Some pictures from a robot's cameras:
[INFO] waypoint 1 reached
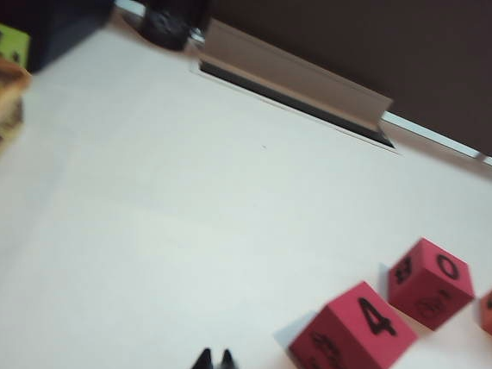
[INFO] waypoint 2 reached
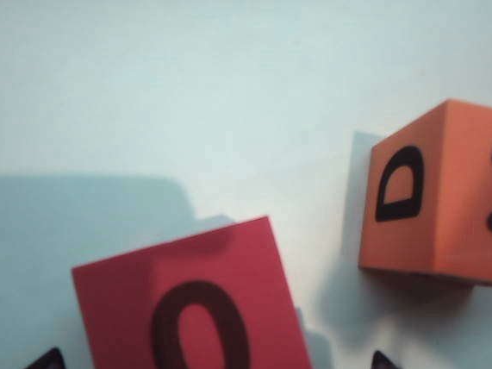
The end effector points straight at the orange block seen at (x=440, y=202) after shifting 0.06 m to the right and 0.03 m up.
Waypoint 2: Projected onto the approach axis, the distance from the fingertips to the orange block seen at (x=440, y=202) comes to 0.03 m.
